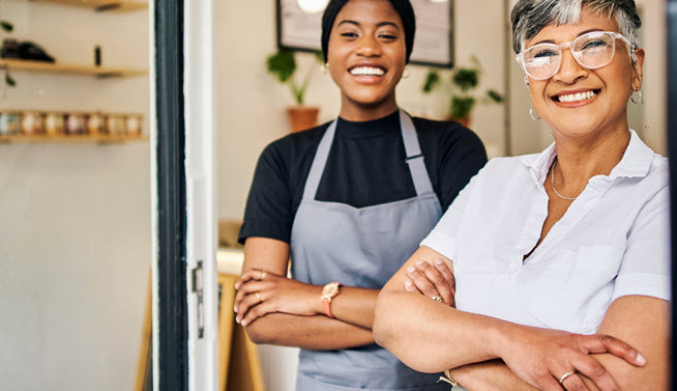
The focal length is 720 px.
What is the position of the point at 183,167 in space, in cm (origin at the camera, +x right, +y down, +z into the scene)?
(-34, -6, 160)

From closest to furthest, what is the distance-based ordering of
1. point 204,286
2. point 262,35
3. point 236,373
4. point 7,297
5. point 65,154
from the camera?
point 204,286 → point 7,297 → point 65,154 → point 236,373 → point 262,35

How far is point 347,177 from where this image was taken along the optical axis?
1666 millimetres

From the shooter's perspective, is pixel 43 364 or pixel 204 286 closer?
pixel 204 286

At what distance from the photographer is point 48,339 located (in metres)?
2.27

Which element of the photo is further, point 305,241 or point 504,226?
point 305,241

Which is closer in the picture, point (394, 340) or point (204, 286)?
point (394, 340)

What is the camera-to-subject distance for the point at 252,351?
3.04 metres

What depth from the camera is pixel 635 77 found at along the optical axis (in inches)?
44.2

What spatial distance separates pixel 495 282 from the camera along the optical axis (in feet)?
3.66

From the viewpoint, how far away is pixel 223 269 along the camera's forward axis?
10.4 feet

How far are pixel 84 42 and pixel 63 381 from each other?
122 centimetres

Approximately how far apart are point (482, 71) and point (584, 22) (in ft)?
12.5

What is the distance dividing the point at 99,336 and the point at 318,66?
2086mm

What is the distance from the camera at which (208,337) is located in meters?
1.61

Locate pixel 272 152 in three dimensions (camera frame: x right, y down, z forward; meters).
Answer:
(-0.15, -0.10, 1.71)

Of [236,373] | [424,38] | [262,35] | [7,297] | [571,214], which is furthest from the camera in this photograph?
[424,38]

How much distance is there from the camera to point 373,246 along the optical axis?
1613 millimetres

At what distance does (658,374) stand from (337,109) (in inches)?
133

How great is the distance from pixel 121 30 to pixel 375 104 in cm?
150

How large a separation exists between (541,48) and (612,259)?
1.17 feet

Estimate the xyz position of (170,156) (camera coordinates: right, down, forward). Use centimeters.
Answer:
(-37, -9, 160)

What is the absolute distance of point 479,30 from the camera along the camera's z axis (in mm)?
4775
